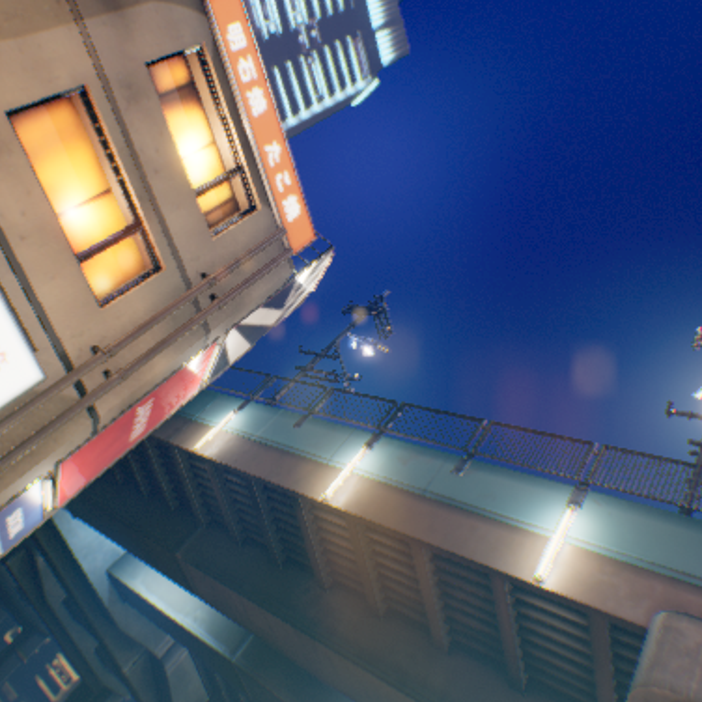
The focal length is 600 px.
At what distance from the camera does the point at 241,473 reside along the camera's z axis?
16799 mm

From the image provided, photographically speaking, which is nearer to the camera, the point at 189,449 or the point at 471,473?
the point at 471,473

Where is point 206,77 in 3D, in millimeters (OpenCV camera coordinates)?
(-3136, -5895, 11988)

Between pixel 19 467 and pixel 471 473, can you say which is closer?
pixel 19 467

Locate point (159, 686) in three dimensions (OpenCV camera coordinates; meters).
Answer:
(-10.29, 17.39, 32.00)

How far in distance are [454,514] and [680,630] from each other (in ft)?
15.1

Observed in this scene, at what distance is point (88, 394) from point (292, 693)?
15093mm

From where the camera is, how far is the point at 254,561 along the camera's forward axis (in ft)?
60.8

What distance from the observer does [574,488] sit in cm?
1363

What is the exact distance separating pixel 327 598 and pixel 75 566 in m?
16.3

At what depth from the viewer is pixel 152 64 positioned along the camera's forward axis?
35.1 feet

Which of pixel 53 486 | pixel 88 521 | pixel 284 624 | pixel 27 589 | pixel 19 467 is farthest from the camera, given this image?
pixel 27 589

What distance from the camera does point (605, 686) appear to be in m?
12.4

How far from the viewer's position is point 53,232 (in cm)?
948

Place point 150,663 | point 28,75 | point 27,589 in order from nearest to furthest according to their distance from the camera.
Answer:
point 28,75, point 150,663, point 27,589

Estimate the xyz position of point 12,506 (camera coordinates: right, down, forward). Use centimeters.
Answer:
(-608, 277, 1016)

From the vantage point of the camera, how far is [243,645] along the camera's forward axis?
2264 centimetres

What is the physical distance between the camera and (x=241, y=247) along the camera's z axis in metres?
13.0

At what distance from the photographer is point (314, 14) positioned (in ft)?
175

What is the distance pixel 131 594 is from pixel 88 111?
23340mm

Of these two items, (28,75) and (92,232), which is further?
(92,232)

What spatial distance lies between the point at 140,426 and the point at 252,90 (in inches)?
315

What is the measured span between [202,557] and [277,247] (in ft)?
35.2
